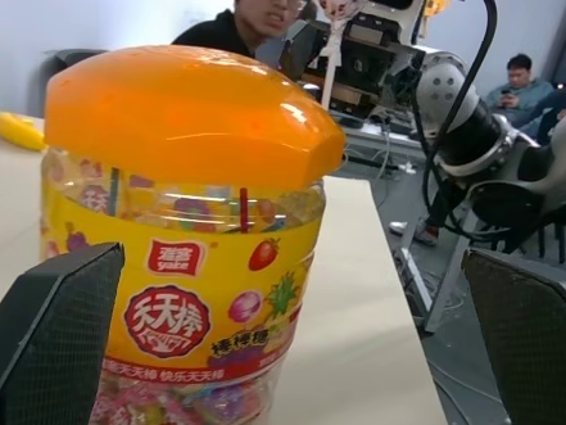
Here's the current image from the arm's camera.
jar pixel	(188, 266)
